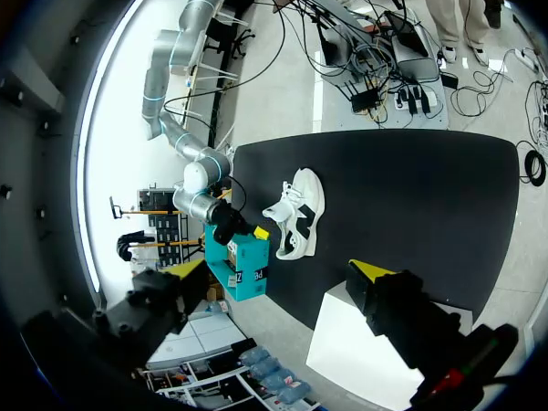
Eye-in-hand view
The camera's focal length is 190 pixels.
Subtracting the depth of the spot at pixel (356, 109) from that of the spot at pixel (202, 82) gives 1.96 m.
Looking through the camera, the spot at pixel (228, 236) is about 0.57 m away.
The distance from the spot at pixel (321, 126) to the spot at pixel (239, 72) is 2.25 m.
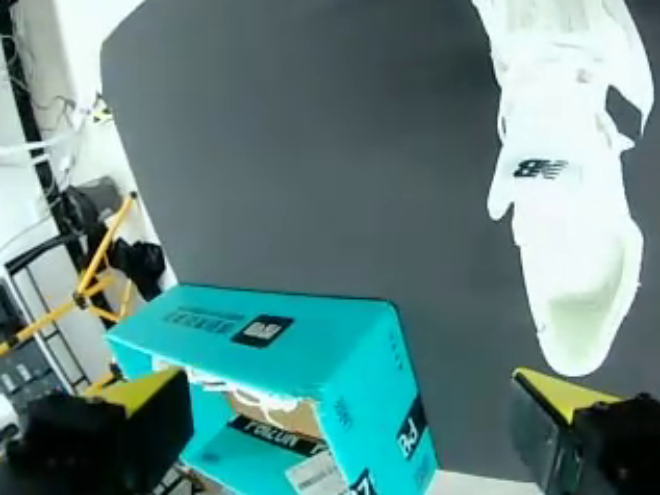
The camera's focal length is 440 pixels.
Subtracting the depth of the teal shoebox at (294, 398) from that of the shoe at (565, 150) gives -0.18 m.
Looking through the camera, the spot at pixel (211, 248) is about 0.59 m away.
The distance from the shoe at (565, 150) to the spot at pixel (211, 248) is 0.50 m.
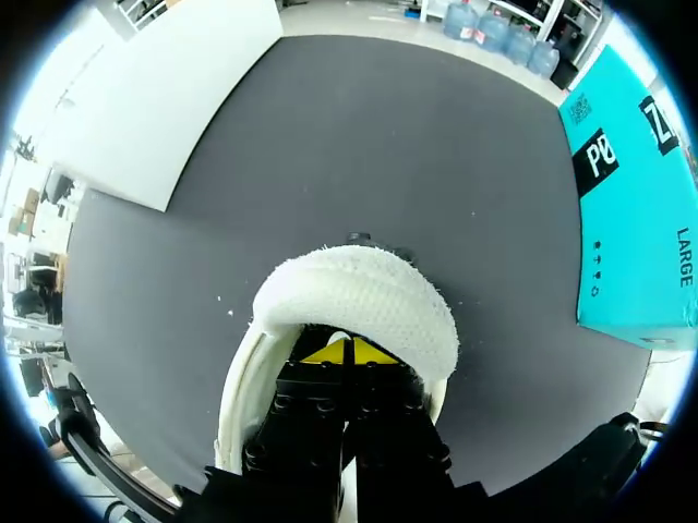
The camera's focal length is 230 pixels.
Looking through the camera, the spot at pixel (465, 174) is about 0.16 m away.
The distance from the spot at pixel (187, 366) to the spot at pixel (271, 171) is 0.18 m.
